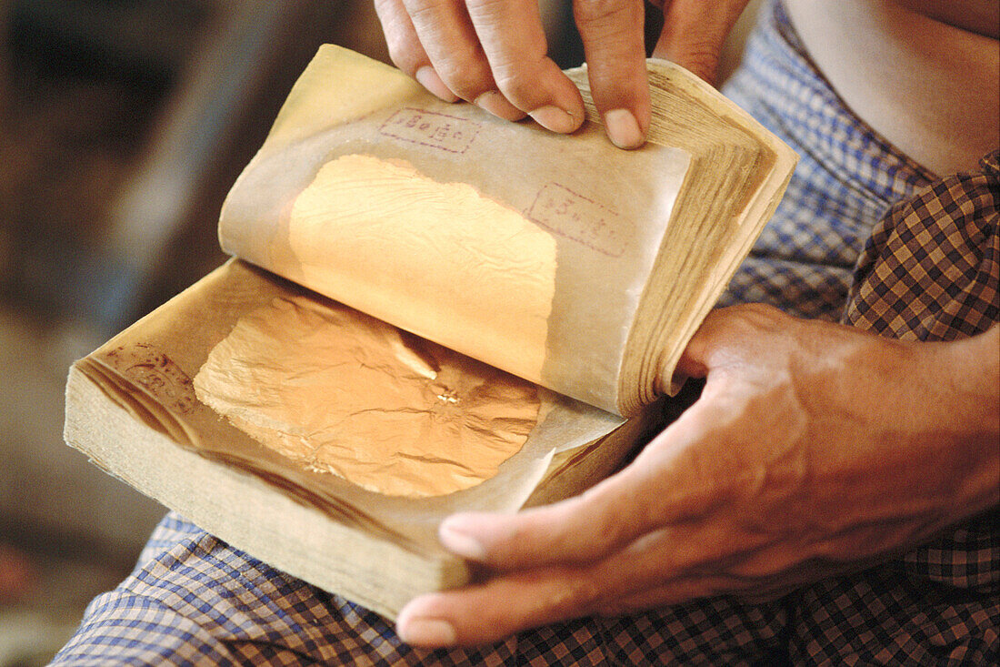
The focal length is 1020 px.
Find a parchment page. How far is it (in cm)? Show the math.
Location: (196, 426)
Edge pixels: (104, 346), (532, 490)
Apparent span = √((532 − 104)² + (490 − 346)²) = 452 px
Physical span ≈ 13.6 cm
Distance = focal length × physical span / apparent span = 1020 × 13.6 / 452 = 30.7 cm
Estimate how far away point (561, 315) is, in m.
0.307
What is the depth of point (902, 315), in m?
0.345
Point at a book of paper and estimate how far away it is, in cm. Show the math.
Location: (426, 322)
Edge pixels: (116, 473), (776, 142)
Apparent span = √((776 − 116)² + (473 − 142)²) = 738 px
Physical span ≈ 22.8 cm
Distance = focal length × physical span / apparent span = 1020 × 22.8 / 738 = 31.5 cm
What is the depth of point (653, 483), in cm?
26.8
